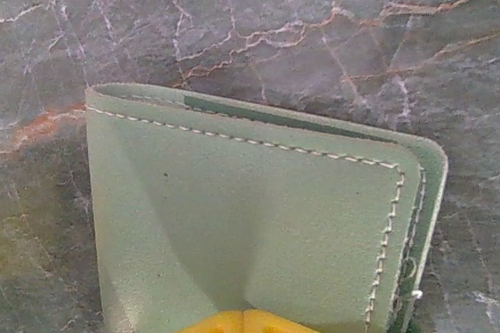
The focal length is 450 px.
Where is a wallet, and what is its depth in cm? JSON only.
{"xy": [236, 205], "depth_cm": 9.2}
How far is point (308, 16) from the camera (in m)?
0.090
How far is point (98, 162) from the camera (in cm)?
10.1
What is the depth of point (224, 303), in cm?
9.9
